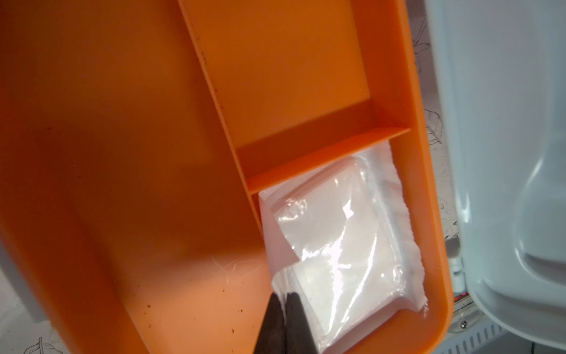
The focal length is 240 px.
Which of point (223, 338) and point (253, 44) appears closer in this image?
point (253, 44)

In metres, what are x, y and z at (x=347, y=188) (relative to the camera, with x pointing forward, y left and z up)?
(0.110, -0.030, -0.005)

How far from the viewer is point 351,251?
0.119 m

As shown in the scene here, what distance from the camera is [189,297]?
119 mm

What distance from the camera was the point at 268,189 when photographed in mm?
100

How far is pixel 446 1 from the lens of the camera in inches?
3.57

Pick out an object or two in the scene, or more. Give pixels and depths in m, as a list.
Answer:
- gauze packet (340, 242): 0.116 m
- orange tray (104, 145): 0.095 m

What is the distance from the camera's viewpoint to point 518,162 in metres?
0.107

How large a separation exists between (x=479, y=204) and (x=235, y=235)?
0.387ft

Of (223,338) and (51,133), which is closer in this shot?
(51,133)

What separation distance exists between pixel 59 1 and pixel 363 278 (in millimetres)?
165

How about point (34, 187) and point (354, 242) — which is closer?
point (34, 187)

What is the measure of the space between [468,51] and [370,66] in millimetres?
39

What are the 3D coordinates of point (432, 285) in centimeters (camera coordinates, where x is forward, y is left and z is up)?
(12.1, -7.6, -5.1)

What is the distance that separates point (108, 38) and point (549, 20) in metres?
0.165

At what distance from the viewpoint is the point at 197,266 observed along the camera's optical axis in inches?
4.57

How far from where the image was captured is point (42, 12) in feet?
0.266

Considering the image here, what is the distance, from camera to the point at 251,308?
0.127m
